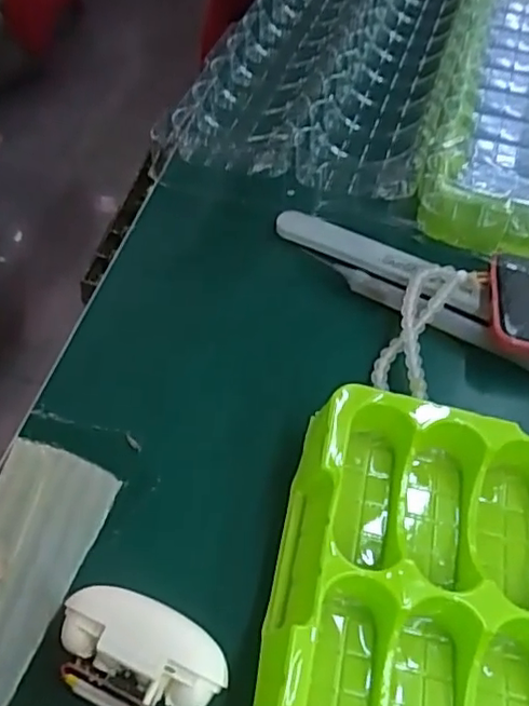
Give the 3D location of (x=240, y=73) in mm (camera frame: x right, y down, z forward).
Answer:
(-18, -192, 451)

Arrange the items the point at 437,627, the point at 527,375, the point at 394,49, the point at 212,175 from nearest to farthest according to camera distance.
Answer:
1. the point at 437,627
2. the point at 527,375
3. the point at 212,175
4. the point at 394,49

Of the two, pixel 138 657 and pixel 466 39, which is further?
pixel 466 39

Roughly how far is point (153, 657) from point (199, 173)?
0.904 ft

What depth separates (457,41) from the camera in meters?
0.491

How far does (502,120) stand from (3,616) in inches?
16.17

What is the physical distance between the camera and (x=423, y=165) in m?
0.373

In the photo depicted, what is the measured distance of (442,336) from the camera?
361mm

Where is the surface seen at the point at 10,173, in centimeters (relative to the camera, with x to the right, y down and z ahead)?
(-69.4, -48.7, 173.3)

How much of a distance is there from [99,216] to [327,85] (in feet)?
4.642

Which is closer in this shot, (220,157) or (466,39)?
(220,157)

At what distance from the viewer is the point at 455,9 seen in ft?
1.716

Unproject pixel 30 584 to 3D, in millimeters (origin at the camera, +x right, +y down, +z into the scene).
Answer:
(-96, 96, 258)

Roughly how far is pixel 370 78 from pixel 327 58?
3.4cm

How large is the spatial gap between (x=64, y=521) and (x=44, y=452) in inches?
1.51

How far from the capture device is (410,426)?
281mm

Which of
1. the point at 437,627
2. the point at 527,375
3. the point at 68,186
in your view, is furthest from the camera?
the point at 68,186

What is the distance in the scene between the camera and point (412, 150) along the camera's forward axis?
0.389 meters

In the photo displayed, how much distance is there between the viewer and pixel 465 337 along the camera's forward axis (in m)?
0.357

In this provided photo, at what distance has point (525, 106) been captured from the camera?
0.448 metres

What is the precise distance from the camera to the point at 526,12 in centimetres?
55.0

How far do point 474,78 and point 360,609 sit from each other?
38.5cm

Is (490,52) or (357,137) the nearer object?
(357,137)
